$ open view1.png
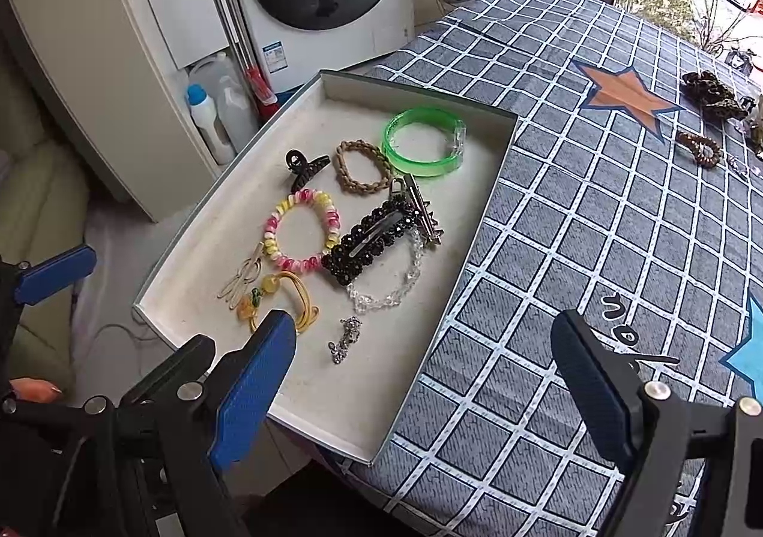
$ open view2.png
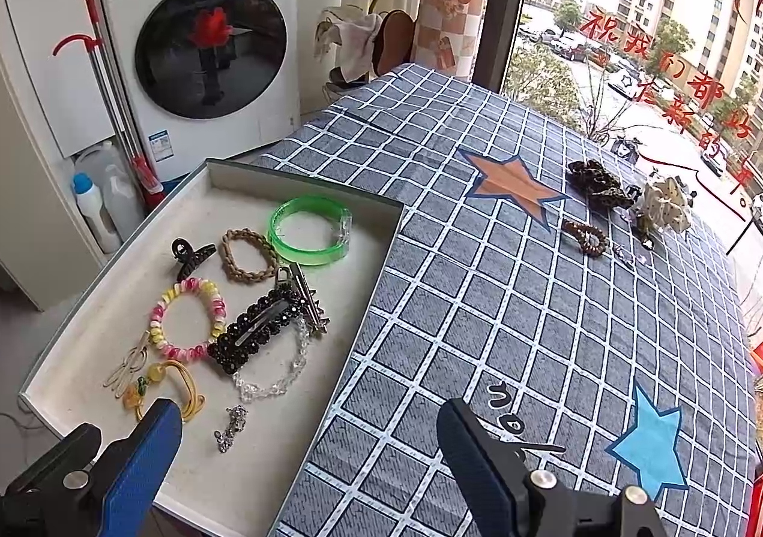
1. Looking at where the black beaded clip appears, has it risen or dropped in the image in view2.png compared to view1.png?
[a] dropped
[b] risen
a
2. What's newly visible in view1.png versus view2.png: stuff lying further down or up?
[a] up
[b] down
b
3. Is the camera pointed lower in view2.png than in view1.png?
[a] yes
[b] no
b
